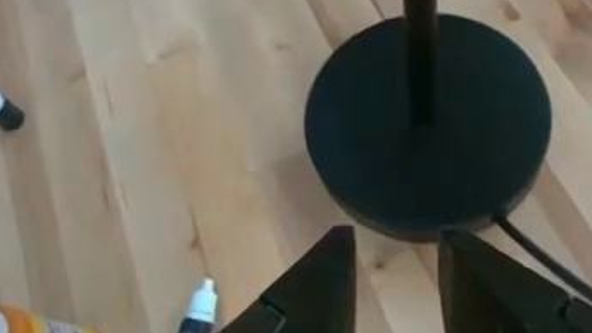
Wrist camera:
For this image, determine the depth of the spot at column 290, row 116. No need to be exact. Reply in plain English.
Roughly 0.39 m from the viewpoint.

From the viewpoint of this shot, is the spot at column 565, row 323 under 0.2 m away? Answer yes or no.
yes

Please verify whether the lens is less than 0.9 m from the spot at column 102, row 188. Answer yes or no.
yes

How distant is the spot at column 475, row 289 from the spot at column 430, row 259? No need to be exact. Reply in plain English.
The distance is about 0.25 m.

Tell me the distance between the spot at column 565, row 323 and the spot at column 102, row 188. No need to be exact. Reply in plain English.
~0.37 m

